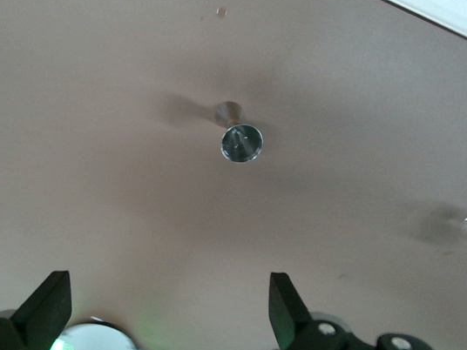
The horizontal and vertical correction to target the metal jigger near column 243, row 141 is 0.070 m right and 0.069 m up.
In this image, the depth of the metal jigger near column 243, row 141 is roughly 0.384 m.
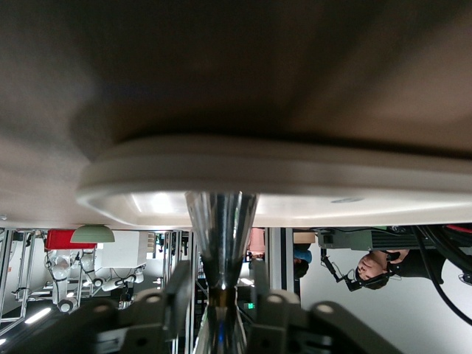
The horizontal and vertical correction to target the metal jigger near column 222, row 217 is 0.004 m right and 0.052 m up.
In this image, the depth of the metal jigger near column 222, row 217 is roughly 0.115 m.
